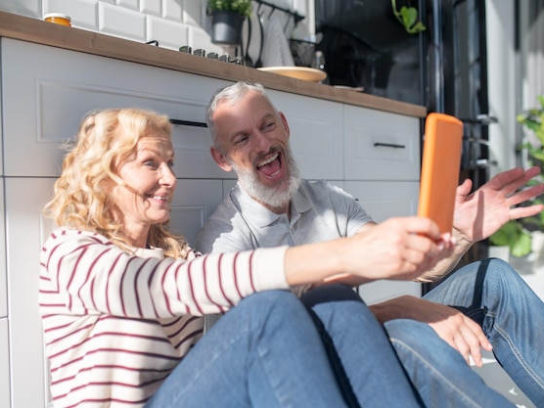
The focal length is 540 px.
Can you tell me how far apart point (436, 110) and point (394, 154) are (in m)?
0.49

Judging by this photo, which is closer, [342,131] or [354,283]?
[354,283]

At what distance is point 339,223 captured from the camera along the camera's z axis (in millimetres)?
1398

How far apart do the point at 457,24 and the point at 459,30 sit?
43 millimetres

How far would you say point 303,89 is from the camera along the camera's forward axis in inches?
62.1

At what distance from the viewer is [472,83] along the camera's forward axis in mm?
2808

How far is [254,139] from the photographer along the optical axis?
1.30 meters

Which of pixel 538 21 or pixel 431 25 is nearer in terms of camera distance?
pixel 431 25

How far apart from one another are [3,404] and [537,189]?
3.78 feet

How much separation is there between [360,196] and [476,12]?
4.95 feet

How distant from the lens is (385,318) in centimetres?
98

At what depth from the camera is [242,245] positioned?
121 cm

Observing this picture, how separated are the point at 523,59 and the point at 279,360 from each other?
4698mm

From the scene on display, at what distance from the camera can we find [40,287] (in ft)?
2.96

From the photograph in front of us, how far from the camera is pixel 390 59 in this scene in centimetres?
255

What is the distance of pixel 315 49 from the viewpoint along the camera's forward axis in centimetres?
246

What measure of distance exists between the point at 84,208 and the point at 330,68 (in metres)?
1.81

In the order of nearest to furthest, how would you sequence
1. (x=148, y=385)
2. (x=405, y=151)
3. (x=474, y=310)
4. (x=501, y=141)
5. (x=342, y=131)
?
(x=148, y=385)
(x=474, y=310)
(x=342, y=131)
(x=405, y=151)
(x=501, y=141)

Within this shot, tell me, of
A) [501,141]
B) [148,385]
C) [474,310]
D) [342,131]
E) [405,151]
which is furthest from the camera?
[501,141]

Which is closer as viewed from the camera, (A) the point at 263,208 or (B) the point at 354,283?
(B) the point at 354,283

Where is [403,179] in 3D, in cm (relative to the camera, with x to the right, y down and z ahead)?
(50, -9, 206)

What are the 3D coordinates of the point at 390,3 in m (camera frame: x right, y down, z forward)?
(0.57, -0.96, 2.60)

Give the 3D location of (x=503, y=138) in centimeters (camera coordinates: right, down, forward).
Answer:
(186, -53, 436)
